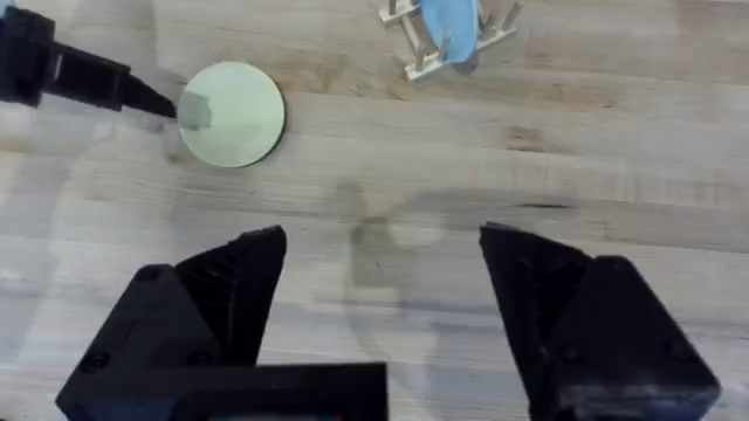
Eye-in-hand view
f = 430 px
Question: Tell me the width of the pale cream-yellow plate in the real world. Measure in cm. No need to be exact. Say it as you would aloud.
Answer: Twelve centimetres

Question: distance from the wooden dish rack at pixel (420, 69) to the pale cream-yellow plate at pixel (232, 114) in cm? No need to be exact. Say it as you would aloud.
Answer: Twenty-one centimetres

